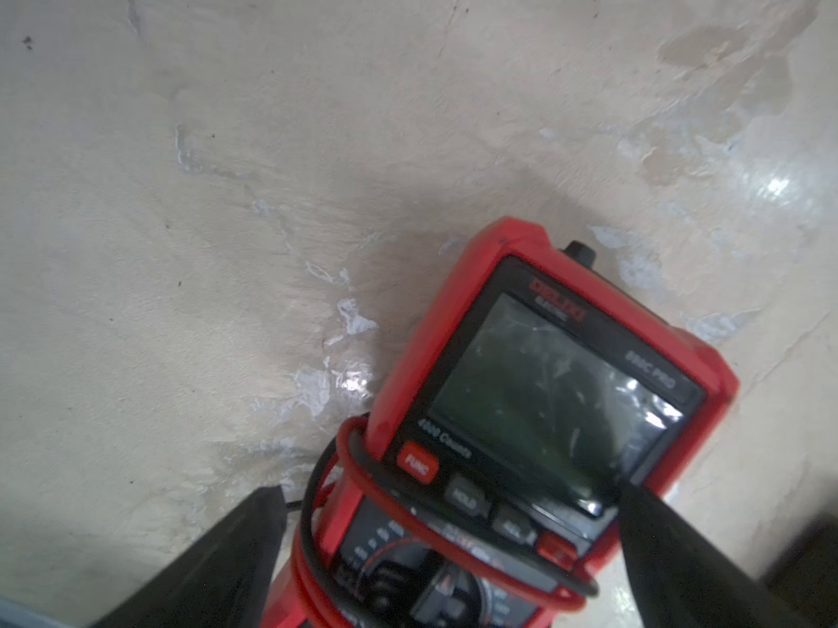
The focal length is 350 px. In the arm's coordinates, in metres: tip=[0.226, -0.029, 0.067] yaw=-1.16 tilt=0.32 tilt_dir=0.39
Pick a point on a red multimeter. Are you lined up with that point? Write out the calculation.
Red multimeter: pixel (539, 391)
Where the gripper would land: (457, 504)
Gap right in the image ≈ 0.022 m
Gap up in the image ≈ 0.030 m
Image right, in the arm's axes = (cos(yaw), sin(yaw)) = (cos(-1.16), sin(-1.16)) = (0.399, -0.917)
Image up, in the arm's axes = (-sin(yaw), cos(yaw)) = (0.917, 0.399)
Move = gap right × image right + gap up × image up = 0.022 × (0.399, -0.917) + 0.030 × (0.917, 0.399) = (0.036, -0.008) m
New position = tip + move = (0.226, -0.029) + (0.036, -0.008) = (0.262, -0.037) m
Distance to move = √(0.036² + (-0.008)²) = 0.037 m
Lined up (within 0.02 m)? 0.037 ≥ 0.02, so no
